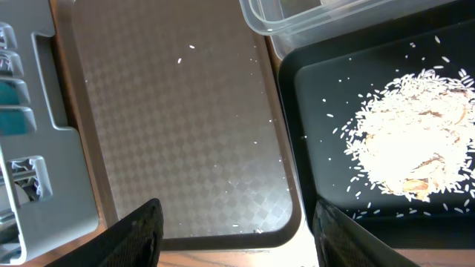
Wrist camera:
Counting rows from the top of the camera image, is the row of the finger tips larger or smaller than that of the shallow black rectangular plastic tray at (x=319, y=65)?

The row number is larger for the finger tips.

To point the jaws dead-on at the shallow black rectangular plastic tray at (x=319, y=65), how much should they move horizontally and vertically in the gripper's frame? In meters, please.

Aligning the claw with the shallow black rectangular plastic tray at (x=319, y=65) in the gripper's own frame takes 0.084 m to the right and 0.032 m up.

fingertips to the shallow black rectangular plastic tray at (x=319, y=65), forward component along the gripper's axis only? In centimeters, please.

Moving straight along its axis, the tool tip reaches the level of the shallow black rectangular plastic tray at (x=319, y=65) after 17.9 cm.

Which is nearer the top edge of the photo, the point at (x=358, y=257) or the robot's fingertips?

The robot's fingertips are nearer the top of the photo than the point at (x=358, y=257).

